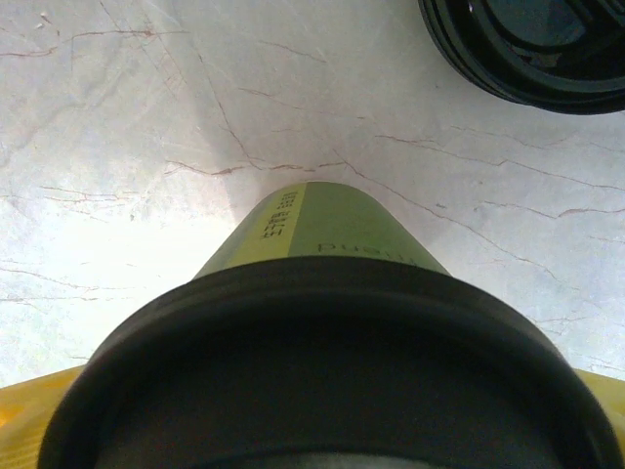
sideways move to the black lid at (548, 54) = Right 0.068 metres.
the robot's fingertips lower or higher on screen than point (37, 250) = Lower.
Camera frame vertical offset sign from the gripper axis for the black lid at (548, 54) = Up.
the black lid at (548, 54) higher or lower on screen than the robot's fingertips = Higher.
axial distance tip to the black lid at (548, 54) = 0.054 metres.
